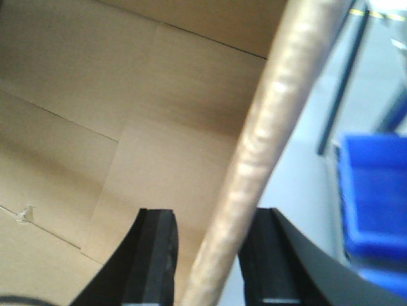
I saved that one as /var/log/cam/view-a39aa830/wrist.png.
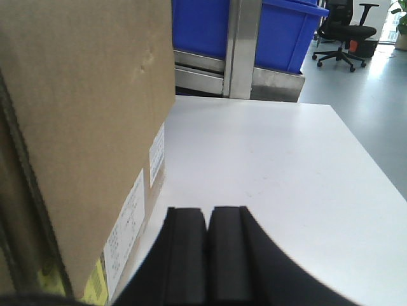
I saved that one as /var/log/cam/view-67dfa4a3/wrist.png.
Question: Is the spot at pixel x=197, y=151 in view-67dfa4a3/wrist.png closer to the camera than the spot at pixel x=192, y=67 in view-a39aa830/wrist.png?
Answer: No

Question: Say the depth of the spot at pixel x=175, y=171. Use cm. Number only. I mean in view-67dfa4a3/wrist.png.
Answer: 45.3

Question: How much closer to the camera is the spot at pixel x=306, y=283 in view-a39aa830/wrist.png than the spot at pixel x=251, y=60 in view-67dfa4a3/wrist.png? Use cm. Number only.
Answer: 61.3

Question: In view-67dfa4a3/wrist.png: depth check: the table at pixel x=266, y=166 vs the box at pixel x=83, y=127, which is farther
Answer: table

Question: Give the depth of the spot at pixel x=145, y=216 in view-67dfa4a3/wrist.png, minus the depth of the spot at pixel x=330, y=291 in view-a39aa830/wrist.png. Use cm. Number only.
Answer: 27.2

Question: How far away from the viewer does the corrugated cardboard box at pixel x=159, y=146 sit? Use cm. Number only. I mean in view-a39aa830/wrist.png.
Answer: 32.2

